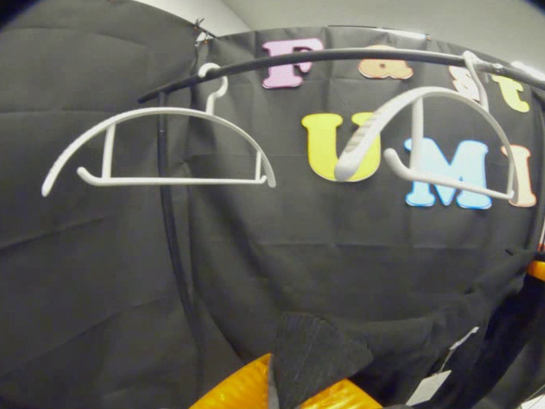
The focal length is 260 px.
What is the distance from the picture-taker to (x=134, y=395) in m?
0.564

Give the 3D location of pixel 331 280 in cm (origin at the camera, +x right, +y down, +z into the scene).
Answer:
(22.8, 33.2, 92.0)

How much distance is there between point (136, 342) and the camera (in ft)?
2.157

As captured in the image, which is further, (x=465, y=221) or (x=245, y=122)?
(x=245, y=122)

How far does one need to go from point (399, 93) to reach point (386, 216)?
24.18 inches

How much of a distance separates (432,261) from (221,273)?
34.33 inches

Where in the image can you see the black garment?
(407, 335)

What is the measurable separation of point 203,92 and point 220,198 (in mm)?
586

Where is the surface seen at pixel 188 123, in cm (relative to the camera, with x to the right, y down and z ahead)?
(-38.3, -42.6, 106.5)

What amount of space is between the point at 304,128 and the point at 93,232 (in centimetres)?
87.3

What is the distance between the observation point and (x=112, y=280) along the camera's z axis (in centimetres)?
64.3

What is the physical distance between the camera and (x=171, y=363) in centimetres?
75.3

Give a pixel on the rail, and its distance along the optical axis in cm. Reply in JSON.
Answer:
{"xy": [376, 54], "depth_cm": 22.8}

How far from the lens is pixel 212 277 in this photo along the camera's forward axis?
103.5 centimetres

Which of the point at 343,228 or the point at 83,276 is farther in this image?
the point at 343,228

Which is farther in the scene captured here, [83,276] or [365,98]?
[365,98]

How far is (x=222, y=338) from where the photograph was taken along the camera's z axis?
1028 millimetres

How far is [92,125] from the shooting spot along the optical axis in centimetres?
62.6

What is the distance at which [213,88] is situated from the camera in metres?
1.058
